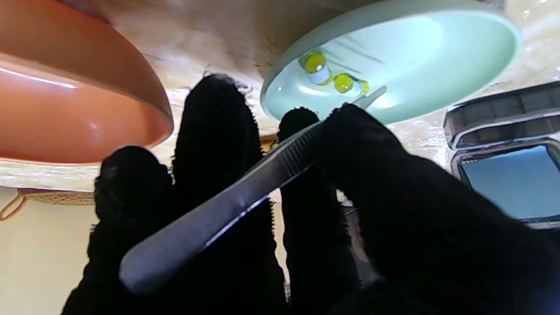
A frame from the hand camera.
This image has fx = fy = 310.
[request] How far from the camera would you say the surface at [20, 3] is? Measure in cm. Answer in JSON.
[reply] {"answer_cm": 7.5}
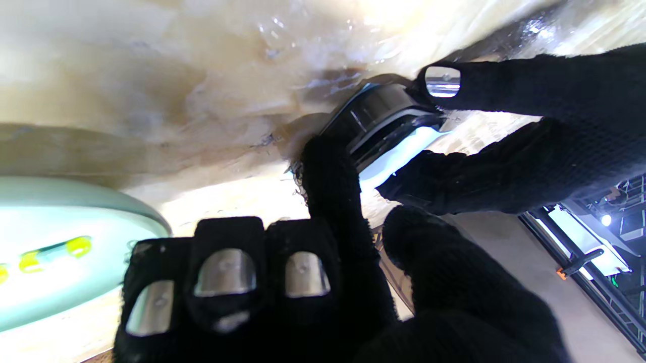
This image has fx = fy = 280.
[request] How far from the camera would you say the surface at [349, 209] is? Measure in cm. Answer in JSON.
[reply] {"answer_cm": 11.7}
